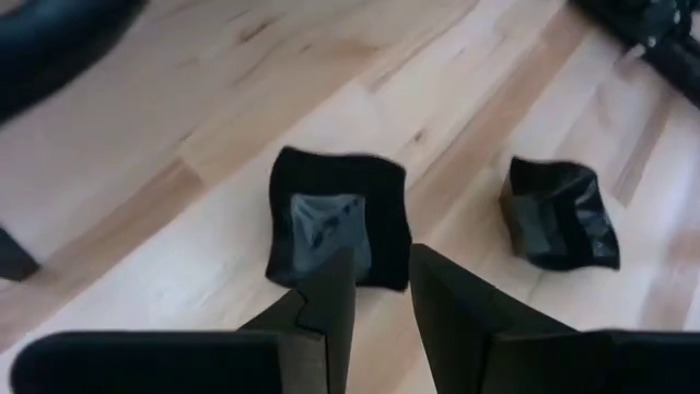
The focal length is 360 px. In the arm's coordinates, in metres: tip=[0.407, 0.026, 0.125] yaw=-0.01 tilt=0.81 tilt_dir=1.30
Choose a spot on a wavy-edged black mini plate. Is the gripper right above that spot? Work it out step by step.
Wavy-edged black mini plate: pixel (336, 192)
Where the gripper would land: (315, 313)
Offset right in the image ≈ 0.007 m
Offset up in the image ≈ 0.076 m
Image right, in the arm's axes = (cos(yaw), sin(yaw)) = (cos(-0.01), sin(-0.01)) = (1.000, -0.010)
Image up, in the arm's axes = (-sin(yaw), cos(yaw)) = (0.010, 1.000)
Move = offset right × image right + offset up × image up = 0.007 × (1.000, -0.010) + 0.076 × (0.010, 1.000) = (0.008, 0.076) m
New position = tip + move = (0.407, 0.026) + (0.008, 0.076) = (0.415, 0.102) m
Distance to move = √(0.008² + 0.076²) = 0.076 m
Lined up (within 0.02 m)? 0.076 ≥ 0.02, so no
